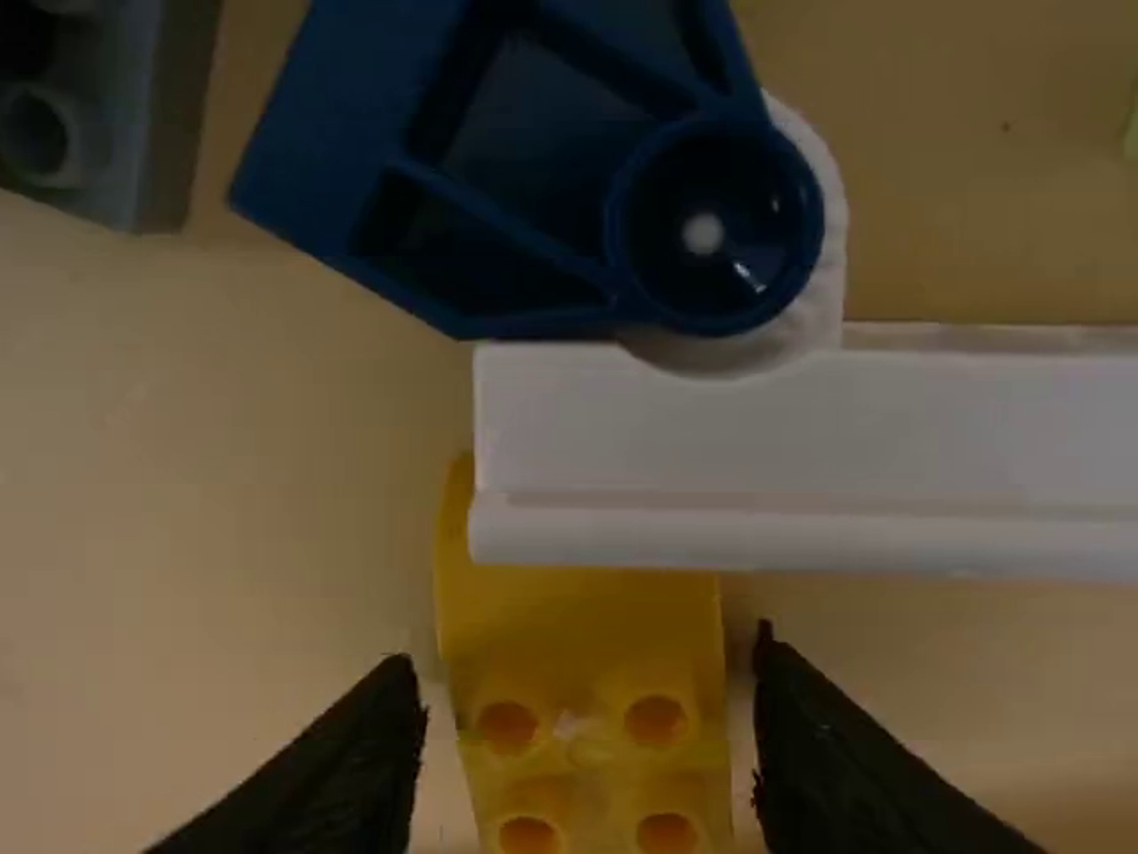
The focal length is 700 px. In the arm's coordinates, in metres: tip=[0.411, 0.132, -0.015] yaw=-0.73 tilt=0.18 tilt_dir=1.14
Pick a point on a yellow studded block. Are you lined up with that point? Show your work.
Yellow studded block: at (587, 684)
Where the gripper would land: (587, 685)
Gap right in the picture ≈ 0.001 m
Gap up in the picture ≈ 0.011 m
Picture right, in the arm's axes = (cos(yaw), sin(yaw)) = (cos(-0.73), sin(-0.73)) = (0.745, -0.667)
Picture up, in the arm's axes = (-sin(yaw), cos(yaw)) = (0.667, 0.745)
Move = gap right × picture right + gap up × picture up = 0.001 × (0.745, -0.667) + 0.011 × (0.667, 0.745) = (0.008, 0.008) m
New position = tip + move = (0.411, 0.132) + (0.008, 0.008) = (0.419, 0.140) m
Length of the move = √(0.008² + 0.008²) = 0.011 m
Lined up (within 0.02 m)? 0.011 < 0.02, so yes
